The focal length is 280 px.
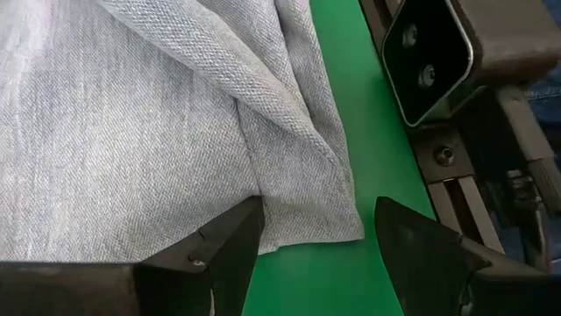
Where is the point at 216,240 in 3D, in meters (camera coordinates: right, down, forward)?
(-0.016, 0.019, 0.069)

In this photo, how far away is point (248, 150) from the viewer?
0.351 feet

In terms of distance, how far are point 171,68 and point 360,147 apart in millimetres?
85

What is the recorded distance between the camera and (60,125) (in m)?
0.113

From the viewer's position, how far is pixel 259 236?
10.3cm

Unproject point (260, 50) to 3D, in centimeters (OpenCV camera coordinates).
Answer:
(-0.8, -4.1, 10.6)

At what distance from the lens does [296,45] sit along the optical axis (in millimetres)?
113

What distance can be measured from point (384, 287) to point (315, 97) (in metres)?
0.078

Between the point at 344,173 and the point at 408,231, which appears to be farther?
the point at 344,173

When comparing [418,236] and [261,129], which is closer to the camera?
[418,236]

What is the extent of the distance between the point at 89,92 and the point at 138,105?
0.023 meters

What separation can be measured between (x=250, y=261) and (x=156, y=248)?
42 millimetres

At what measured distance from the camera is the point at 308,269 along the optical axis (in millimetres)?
112

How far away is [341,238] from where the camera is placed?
0.359ft

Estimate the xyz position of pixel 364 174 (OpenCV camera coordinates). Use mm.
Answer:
(34, 5, 118)

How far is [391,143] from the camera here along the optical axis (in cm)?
12.2

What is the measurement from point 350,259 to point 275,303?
1.32 inches

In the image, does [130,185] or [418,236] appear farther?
[130,185]

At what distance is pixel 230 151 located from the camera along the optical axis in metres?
0.106

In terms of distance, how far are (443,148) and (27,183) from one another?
0.166 meters

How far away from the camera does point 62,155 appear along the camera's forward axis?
4.39 inches
